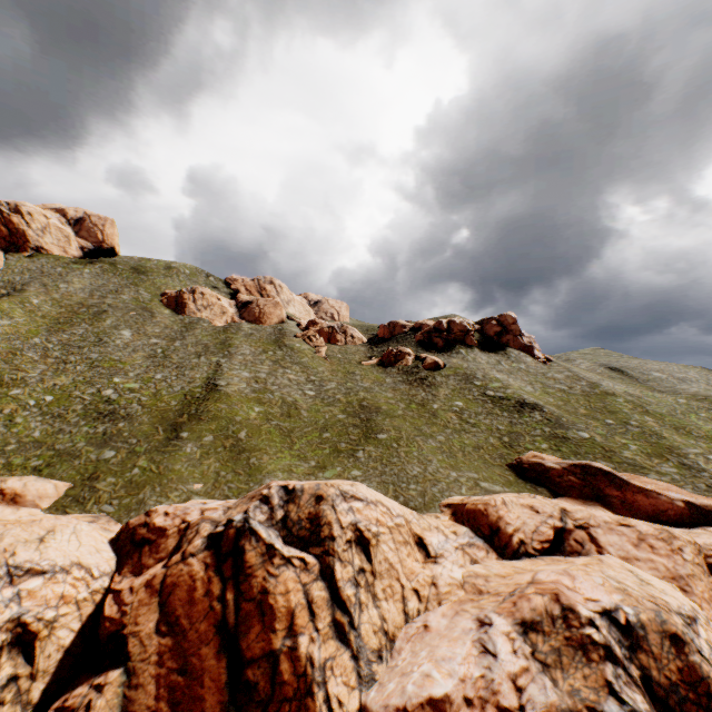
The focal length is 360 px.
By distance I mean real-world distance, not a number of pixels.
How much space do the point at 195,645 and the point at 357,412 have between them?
102 feet

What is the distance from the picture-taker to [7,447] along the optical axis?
33.2 metres

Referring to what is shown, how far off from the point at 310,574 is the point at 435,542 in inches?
369

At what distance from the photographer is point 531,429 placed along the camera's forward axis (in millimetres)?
42469

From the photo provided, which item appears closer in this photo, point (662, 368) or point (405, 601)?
point (405, 601)

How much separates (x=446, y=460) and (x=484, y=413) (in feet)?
42.9

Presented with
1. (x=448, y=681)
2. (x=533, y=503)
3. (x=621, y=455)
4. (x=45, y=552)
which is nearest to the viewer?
(x=448, y=681)

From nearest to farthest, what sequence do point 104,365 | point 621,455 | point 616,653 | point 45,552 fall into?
1. point 616,653
2. point 45,552
3. point 621,455
4. point 104,365

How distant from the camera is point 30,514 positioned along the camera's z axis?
25.9m

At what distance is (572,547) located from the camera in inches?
949

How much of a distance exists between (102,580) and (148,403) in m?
26.6

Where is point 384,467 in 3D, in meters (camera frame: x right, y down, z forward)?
(2.70, 10.63, 33.84)

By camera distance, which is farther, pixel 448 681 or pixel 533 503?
pixel 533 503

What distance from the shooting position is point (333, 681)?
15.1m

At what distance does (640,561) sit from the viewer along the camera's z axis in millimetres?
22688

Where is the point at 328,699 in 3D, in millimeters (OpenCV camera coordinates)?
(-1117, 14062, 14586)

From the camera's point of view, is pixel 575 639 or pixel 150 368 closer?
pixel 575 639

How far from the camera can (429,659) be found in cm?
1493

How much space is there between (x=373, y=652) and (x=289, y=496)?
881 centimetres

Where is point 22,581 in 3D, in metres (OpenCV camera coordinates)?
(-15.74, 10.64, 16.81)

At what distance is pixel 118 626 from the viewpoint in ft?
55.3

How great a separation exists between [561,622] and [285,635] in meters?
12.1

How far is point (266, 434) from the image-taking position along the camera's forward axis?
127ft
